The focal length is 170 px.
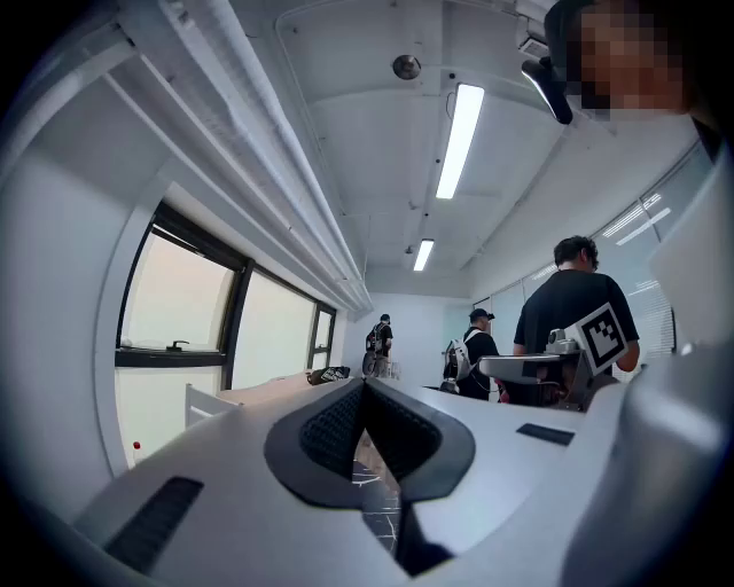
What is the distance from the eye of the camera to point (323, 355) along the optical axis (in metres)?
3.441

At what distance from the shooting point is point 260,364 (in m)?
1.639

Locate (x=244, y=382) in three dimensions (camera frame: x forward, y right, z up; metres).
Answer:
(1.377, -1.153, -0.869)

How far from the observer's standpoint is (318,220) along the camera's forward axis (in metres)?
1.143

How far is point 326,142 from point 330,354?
149.07 inches

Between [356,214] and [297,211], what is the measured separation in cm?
193.4

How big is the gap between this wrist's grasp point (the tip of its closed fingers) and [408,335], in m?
4.420

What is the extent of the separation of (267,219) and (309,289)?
121.3cm

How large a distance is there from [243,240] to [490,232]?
4.124 m

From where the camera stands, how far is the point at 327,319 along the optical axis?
355.2 cm

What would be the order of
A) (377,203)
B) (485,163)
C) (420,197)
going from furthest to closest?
(377,203), (420,197), (485,163)

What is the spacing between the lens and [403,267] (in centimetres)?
477.3

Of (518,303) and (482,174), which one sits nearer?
(482,174)

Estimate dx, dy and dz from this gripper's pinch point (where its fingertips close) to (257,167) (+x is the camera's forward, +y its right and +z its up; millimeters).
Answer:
(589, -560, 708)

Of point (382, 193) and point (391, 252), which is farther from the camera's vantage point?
point (391, 252)

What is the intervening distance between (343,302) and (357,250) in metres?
1.185

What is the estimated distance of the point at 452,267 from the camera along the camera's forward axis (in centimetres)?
463.5

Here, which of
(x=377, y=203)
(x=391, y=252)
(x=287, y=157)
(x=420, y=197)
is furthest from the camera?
(x=391, y=252)

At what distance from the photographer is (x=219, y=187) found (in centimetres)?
75.0

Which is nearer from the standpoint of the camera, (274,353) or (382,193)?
(274,353)

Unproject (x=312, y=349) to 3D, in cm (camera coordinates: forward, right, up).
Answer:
(285.7, -88.7, -97.3)

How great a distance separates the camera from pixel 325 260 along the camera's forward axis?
182.4 centimetres

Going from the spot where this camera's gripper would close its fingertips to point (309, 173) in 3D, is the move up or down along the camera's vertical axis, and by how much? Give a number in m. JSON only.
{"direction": "up", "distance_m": 0.697}

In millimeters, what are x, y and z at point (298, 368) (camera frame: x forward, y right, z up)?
(2456, -1001, -1168)

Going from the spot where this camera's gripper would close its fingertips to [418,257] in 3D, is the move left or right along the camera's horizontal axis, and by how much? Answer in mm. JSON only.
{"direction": "right", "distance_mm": 1067}

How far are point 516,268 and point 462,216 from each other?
140.1 centimetres

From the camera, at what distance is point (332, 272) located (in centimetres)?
218.6
